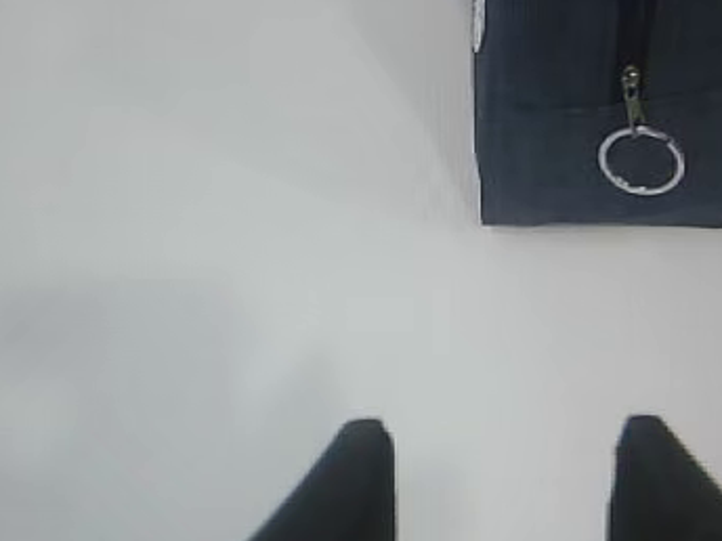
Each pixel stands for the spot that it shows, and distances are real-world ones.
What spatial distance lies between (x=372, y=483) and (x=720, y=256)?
31.6cm

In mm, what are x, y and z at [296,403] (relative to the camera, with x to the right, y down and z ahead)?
(-23, 49, 393)

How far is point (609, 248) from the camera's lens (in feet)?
1.309

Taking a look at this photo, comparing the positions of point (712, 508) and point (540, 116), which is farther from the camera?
point (540, 116)

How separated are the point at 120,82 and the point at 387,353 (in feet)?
0.675

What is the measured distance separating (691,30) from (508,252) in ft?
0.421

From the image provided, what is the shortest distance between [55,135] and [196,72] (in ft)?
0.228

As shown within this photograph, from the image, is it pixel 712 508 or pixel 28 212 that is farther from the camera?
pixel 28 212

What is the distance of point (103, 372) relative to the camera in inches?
16.52

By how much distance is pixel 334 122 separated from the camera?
18.34 inches

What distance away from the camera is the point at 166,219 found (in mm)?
455

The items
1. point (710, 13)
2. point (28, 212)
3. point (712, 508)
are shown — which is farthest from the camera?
point (28, 212)

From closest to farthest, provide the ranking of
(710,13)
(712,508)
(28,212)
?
(712,508)
(710,13)
(28,212)

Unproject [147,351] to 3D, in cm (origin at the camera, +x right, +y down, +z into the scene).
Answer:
(-8.3, 3.1, 42.1)

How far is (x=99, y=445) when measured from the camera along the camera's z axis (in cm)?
40.3

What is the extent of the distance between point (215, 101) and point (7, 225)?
104 mm

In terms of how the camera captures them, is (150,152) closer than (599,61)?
No

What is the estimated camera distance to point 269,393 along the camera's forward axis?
0.398 metres

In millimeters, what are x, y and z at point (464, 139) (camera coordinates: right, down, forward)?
(45, -57, 445)

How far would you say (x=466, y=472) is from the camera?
1.189 feet

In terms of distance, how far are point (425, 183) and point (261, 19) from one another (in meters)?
0.138

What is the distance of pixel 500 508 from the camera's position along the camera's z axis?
1.158 feet

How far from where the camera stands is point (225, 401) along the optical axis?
1.314ft
